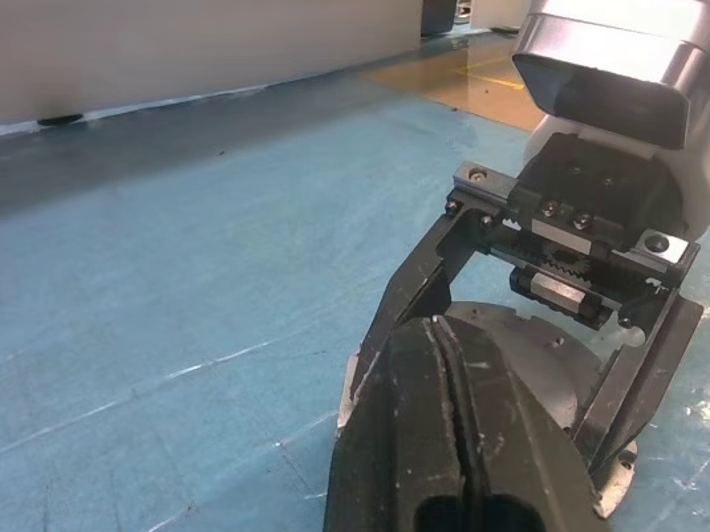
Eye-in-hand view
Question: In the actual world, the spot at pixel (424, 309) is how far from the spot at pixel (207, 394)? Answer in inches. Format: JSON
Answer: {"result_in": 4.4}

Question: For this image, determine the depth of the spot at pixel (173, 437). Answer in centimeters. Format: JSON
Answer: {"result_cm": 20.6}

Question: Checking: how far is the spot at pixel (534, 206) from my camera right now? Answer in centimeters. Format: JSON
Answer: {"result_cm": 15.1}

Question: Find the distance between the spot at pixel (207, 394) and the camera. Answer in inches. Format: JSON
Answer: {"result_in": 8.9}

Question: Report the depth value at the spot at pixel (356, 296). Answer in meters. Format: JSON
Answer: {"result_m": 0.280}

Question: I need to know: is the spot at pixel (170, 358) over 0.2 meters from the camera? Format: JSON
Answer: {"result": true}

